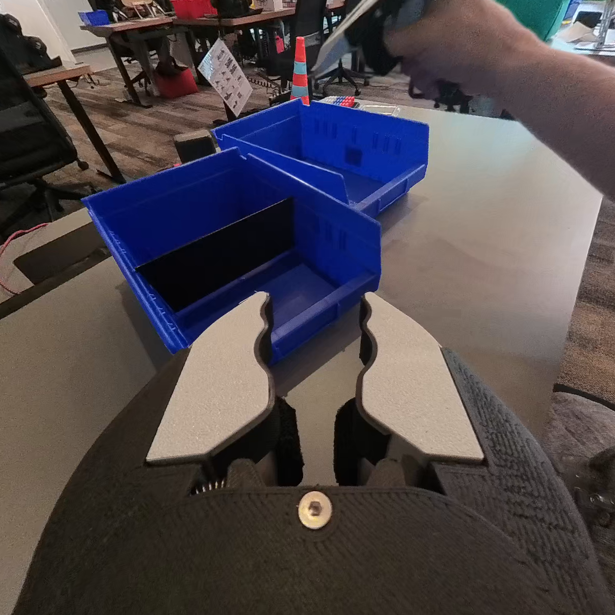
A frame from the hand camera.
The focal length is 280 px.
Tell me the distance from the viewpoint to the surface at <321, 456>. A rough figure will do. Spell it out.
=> Twenty-three centimetres.
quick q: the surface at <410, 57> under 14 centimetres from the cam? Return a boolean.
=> False
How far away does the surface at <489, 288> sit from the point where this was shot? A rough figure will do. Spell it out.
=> Thirty-four centimetres.
